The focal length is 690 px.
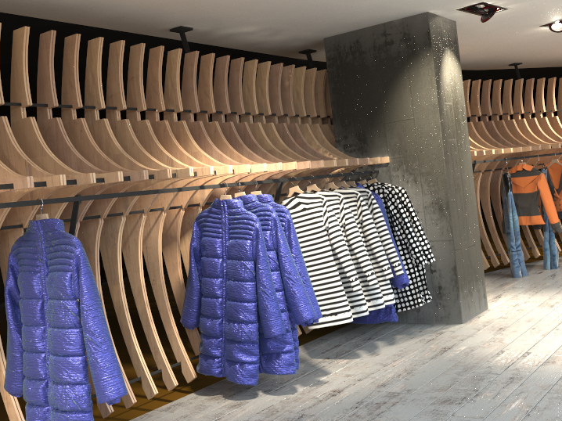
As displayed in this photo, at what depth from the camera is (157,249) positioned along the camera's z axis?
5072mm

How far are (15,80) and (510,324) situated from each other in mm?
4258

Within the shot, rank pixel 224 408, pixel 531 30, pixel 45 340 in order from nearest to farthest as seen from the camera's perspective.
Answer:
pixel 45 340, pixel 224 408, pixel 531 30

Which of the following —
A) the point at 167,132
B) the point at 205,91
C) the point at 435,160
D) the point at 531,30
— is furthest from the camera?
the point at 531,30

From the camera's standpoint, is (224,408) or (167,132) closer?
(224,408)

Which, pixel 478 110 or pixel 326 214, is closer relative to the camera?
pixel 326 214

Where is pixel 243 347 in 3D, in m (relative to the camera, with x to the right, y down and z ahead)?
(-0.24, 0.90, 4.62)

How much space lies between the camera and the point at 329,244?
17.0 feet

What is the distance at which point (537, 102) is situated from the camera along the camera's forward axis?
9.55m

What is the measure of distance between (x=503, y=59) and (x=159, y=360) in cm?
650

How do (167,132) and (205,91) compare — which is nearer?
(167,132)

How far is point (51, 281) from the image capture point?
351 cm

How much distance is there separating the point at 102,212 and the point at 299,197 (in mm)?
1493

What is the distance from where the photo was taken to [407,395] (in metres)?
4.29

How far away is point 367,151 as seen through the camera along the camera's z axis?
650 cm

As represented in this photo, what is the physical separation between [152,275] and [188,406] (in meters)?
0.99

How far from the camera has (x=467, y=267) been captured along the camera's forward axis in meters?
6.26

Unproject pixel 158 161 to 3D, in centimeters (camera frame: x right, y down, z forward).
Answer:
(-83, -33, 476)

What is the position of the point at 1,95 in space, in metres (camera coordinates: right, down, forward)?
(-1.64, -0.68, 4.19)

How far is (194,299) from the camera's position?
16.1 ft

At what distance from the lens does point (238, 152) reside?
553 centimetres

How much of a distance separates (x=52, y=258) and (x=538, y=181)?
6317mm

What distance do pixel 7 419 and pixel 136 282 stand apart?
4.22 feet
